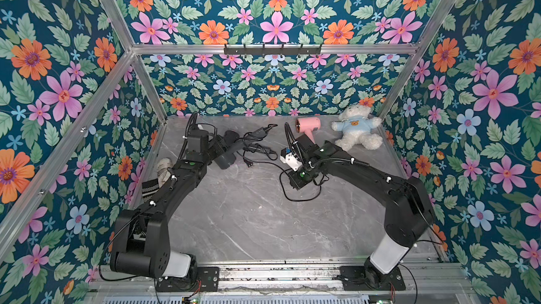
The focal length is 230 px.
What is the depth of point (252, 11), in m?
0.84
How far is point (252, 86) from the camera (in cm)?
111.9
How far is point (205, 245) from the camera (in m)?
0.82
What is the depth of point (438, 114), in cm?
87.4
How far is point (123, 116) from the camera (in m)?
0.94
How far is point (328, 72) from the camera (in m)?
1.06
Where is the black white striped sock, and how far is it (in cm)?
(148, 186), 96.2 cm
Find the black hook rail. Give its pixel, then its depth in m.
(244, 51), 0.934 m
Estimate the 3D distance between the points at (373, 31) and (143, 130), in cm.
110.7
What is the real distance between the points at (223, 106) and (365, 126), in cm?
71.6
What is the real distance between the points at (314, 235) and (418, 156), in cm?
58.1
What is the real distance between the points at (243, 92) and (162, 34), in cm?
42.9
